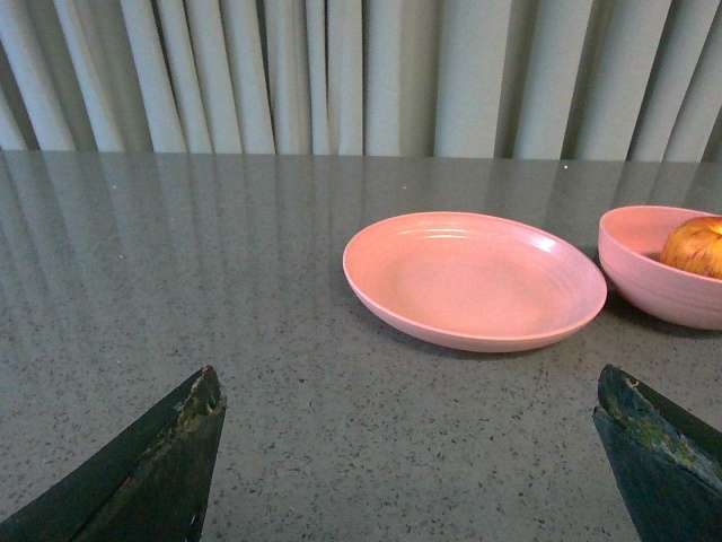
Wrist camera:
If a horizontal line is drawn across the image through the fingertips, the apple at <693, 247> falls above it.
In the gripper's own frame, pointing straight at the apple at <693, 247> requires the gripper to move down.
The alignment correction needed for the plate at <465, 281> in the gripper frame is 76 millimeters to the right and 117 millimeters down.
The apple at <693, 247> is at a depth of 319 millimeters.
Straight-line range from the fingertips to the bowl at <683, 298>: 269 millimeters.
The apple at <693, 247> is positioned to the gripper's right.
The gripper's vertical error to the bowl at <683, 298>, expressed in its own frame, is 85 millimeters down.
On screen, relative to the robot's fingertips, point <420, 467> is lower.
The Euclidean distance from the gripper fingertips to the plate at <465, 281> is 276 millimeters.
